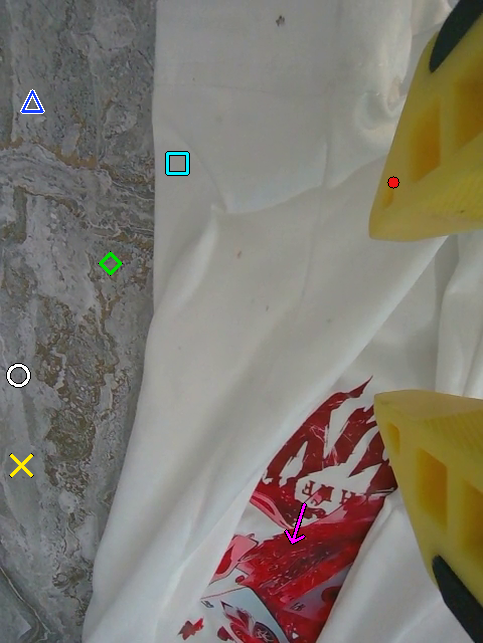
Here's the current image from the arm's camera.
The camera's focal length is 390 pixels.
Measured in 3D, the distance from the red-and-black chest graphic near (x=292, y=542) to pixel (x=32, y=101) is 24.7 centimeters.
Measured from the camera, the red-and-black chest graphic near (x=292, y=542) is 21.8 centimeters away.
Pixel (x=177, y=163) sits 15.6 centimeters from the camera.
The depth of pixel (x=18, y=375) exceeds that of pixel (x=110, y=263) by 2.9 centimeters.
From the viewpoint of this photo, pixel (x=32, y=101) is 15.5 centimeters away.
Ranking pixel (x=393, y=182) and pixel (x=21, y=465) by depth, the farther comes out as pixel (x=21, y=465).
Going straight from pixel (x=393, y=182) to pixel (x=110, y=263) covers 13.3 centimeters.
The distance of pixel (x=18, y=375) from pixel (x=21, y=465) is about 6.2 centimeters.
